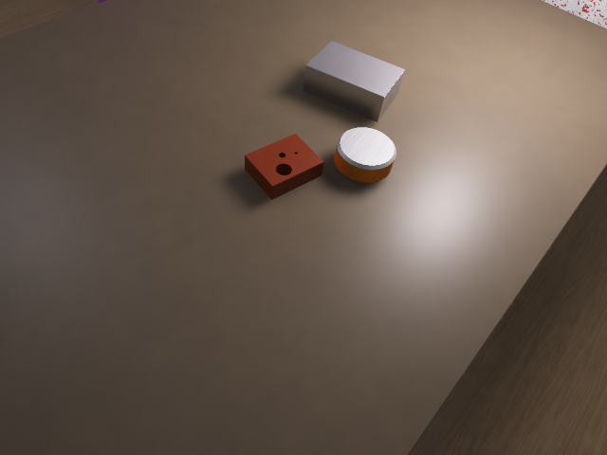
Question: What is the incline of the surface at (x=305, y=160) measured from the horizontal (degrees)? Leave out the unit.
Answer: 0

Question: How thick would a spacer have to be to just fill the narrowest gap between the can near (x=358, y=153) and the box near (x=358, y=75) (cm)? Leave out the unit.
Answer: 6

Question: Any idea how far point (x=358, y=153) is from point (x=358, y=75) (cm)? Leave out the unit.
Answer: 16

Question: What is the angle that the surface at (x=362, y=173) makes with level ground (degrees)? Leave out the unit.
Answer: 90

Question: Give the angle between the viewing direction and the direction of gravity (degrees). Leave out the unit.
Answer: 37

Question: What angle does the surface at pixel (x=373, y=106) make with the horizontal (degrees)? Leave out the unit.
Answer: 90

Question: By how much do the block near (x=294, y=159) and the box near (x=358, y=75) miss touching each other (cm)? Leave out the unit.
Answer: 13

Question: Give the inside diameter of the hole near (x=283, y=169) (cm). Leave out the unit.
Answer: 2

